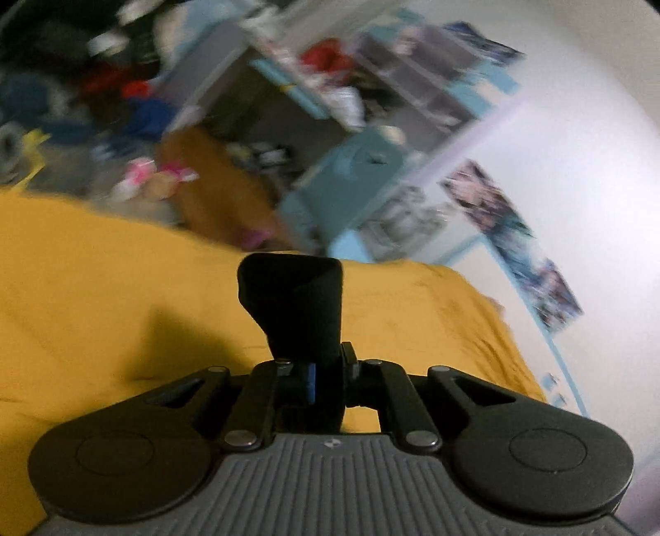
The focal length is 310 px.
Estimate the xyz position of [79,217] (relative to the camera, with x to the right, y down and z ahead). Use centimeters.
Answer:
(-21.6, -5.0, 19.3)

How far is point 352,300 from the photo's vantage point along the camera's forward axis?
615mm

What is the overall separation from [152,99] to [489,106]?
2.09m

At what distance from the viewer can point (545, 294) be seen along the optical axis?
5.502 ft

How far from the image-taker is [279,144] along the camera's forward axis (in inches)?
89.24

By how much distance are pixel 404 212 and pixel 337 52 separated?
1.39m

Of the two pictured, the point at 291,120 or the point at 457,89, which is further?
the point at 291,120

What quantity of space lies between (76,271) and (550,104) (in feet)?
8.44

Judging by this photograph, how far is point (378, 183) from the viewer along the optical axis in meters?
1.00

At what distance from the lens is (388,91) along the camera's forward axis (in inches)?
82.49

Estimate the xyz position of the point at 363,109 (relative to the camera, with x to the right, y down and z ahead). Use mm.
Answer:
(228, -1292, 2133)

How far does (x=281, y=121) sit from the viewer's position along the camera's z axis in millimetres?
2257

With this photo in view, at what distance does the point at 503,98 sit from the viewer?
1.53 meters

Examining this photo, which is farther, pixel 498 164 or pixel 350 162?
pixel 498 164

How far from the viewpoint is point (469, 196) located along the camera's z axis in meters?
1.93

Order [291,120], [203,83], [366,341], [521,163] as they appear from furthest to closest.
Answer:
[291,120] > [521,163] > [203,83] > [366,341]

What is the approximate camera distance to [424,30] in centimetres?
175.4

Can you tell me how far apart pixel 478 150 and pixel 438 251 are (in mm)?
798

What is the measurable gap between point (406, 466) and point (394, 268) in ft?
3.24

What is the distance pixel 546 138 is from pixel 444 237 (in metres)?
1.09

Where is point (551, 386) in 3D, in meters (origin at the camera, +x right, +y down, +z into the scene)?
(1.448, 0.733, 1.577)

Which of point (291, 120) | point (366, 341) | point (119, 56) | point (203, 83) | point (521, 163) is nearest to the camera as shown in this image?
point (366, 341)

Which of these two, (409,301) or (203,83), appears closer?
(409,301)
